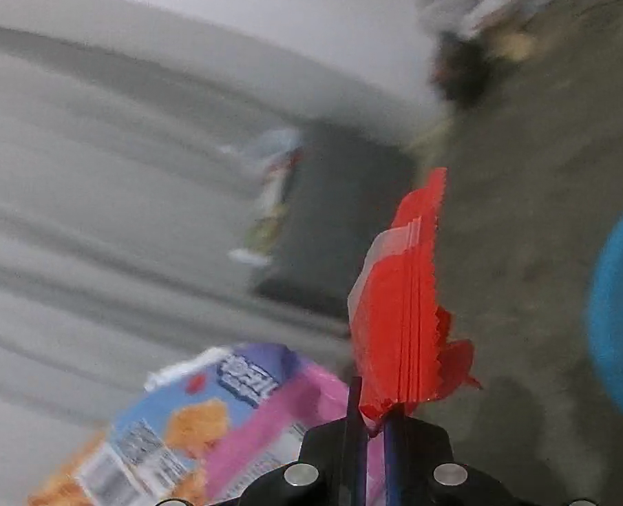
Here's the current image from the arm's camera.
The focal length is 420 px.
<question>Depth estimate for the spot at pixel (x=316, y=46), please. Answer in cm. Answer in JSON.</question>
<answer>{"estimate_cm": 125.6}</answer>
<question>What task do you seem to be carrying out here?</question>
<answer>Picking up discarded wrappers</answer>
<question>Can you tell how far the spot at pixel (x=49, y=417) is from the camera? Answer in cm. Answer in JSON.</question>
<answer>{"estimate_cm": 110.8}</answer>
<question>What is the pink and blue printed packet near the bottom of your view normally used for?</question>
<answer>It is normally used for packaging and selling a snack food.</answer>
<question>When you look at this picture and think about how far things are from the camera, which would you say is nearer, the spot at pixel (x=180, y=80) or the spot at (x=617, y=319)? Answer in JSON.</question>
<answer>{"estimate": "spot at (x=617, y=319)"}</answer>
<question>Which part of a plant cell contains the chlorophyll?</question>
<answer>The chloroplasts</answer>
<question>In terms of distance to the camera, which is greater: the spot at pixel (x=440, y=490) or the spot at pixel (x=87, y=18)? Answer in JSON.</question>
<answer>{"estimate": "spot at pixel (x=87, y=18)"}</answer>
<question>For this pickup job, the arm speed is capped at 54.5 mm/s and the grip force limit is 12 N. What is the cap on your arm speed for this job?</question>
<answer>54.5 mm/s</answer>
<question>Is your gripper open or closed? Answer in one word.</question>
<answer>Closed</answer>
